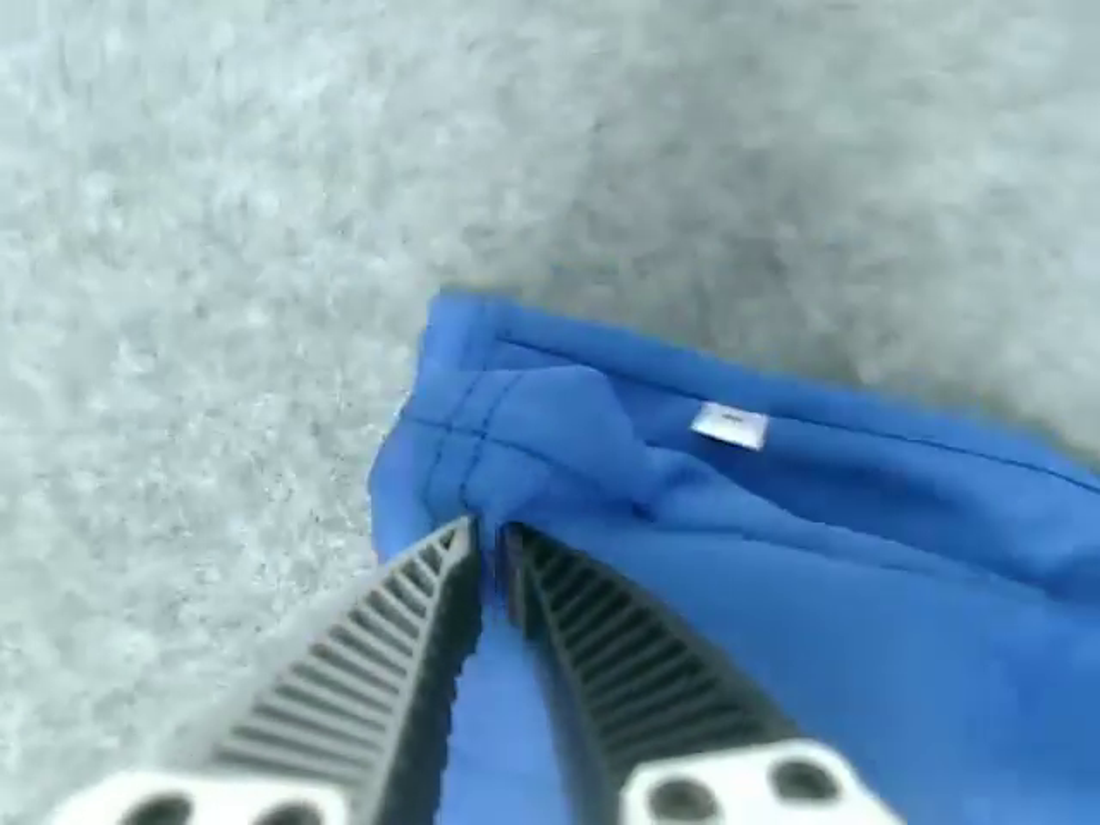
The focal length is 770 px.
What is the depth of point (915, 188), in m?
0.181
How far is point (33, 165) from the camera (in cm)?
18.8
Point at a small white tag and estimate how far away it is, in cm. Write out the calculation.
Position in the image: (731, 425)
Endpoints: (696, 414), (765, 434)
Apparent size = √((765 − 696)² + (434 − 414)²) = 72 px
True size ≈ 1.5 cm
Distance = focal length × true size / apparent size = 770 × 1.5 / 72 = 16.0 cm
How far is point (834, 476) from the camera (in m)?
0.163
